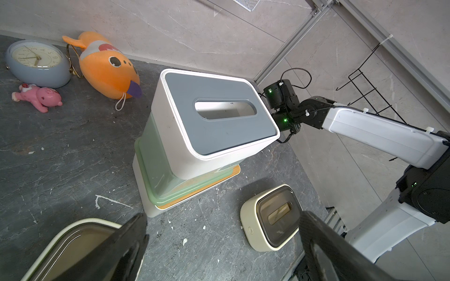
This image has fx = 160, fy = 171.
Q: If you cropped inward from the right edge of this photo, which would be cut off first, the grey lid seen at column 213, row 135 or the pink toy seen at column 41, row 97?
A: the grey lid
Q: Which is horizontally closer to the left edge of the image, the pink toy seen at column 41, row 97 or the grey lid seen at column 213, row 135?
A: the pink toy
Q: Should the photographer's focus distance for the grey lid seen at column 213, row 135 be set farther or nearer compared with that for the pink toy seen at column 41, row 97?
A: nearer
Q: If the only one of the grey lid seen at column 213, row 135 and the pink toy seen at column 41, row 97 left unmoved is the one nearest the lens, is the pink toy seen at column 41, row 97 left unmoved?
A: no
